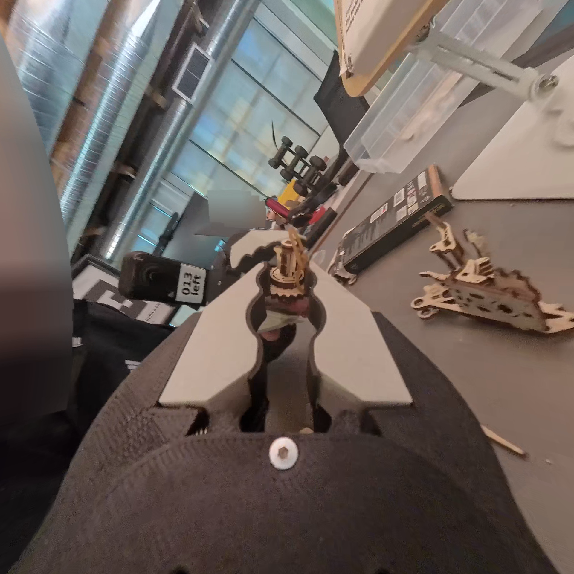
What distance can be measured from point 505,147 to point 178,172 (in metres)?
5.509

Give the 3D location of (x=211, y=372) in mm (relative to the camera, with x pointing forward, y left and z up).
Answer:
(70, 22, -25)

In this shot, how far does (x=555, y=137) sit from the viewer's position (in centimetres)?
19.7

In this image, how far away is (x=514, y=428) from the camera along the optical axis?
127 millimetres

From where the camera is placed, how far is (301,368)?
14.39 inches

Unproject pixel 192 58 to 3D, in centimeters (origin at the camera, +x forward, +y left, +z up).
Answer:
(348.0, 136.3, 330.3)

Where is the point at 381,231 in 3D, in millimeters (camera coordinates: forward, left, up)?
(329, -129, 76)

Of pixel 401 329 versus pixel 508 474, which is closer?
pixel 508 474

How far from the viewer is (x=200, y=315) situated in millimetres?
92

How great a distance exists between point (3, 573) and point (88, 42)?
3.268 metres

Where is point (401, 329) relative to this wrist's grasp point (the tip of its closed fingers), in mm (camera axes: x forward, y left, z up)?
(82, -111, -56)

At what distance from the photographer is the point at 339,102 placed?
1.398 meters

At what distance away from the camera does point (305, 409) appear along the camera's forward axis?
29.5cm

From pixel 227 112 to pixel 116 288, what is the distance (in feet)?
16.281

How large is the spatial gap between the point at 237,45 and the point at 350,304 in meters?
5.818

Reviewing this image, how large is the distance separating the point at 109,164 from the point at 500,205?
3.970m

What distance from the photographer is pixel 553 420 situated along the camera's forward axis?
0.384 feet

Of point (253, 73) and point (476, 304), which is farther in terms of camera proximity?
point (253, 73)

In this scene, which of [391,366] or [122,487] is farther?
[391,366]

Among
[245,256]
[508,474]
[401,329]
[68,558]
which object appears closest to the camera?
[68,558]

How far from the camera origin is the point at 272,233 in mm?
175

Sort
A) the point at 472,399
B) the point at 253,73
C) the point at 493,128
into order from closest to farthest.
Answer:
the point at 472,399 → the point at 493,128 → the point at 253,73

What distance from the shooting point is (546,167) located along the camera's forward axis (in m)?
0.194

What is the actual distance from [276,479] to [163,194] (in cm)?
552.5

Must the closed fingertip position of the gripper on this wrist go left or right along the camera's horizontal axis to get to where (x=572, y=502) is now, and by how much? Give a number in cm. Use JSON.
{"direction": "right", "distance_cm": 11.7}

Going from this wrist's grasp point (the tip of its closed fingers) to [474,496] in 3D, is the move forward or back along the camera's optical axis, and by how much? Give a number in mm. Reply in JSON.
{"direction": "back", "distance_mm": 105}

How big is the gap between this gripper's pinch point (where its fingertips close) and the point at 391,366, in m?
0.094
